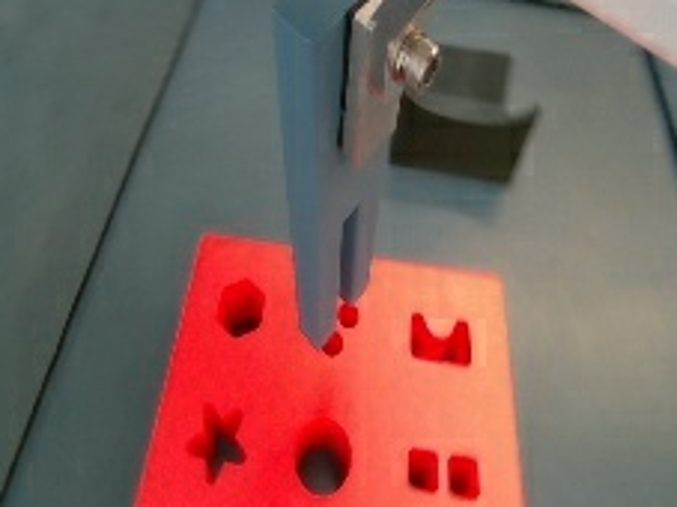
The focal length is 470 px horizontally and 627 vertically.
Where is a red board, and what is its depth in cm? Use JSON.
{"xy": [410, 407], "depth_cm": 30.5}
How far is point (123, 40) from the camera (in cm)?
47.0
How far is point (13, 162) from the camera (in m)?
0.361
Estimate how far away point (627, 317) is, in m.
0.390
